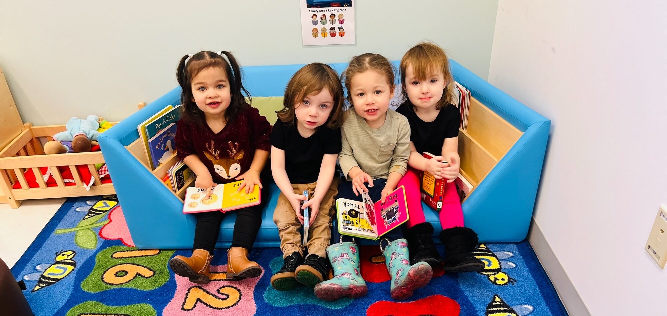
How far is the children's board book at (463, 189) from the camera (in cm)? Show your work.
Edge pixels: (455, 180), (469, 194)
Actual span ~ 7.3 cm
Span in pixels = sqrt((469 - 455)**2 + (194 - 180)**2) = 20 px
Focal length ~ 410 px
Depth = focal length * actual span / span in pixels = 410 * 7.3 / 20 = 149.7 cm
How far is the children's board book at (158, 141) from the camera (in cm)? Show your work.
Edge pixels: (179, 105), (152, 170)
Actual span ~ 25.0 cm
Span in pixels = sqrt((179 - 152)**2 + (170 - 105)**2) = 70 px
Depth = focal length * actual span / span in pixels = 410 * 25.0 / 70 = 146.4 cm
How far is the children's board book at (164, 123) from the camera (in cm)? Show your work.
Edge pixels: (146, 134), (180, 111)
Actual span ~ 16.0 cm
Span in pixels = sqrt((180 - 146)**2 + (134 - 111)**2) = 41 px
Depth = focal length * actual span / span in pixels = 410 * 16.0 / 41 = 160.0 cm
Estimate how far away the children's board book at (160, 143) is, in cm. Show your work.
Edge pixels: (175, 123), (154, 169)
Actual span ~ 19.2 cm
Span in pixels = sqrt((175 - 154)**2 + (169 - 123)**2) = 51 px
Depth = focal length * actual span / span in pixels = 410 * 19.2 / 51 = 154.4 cm
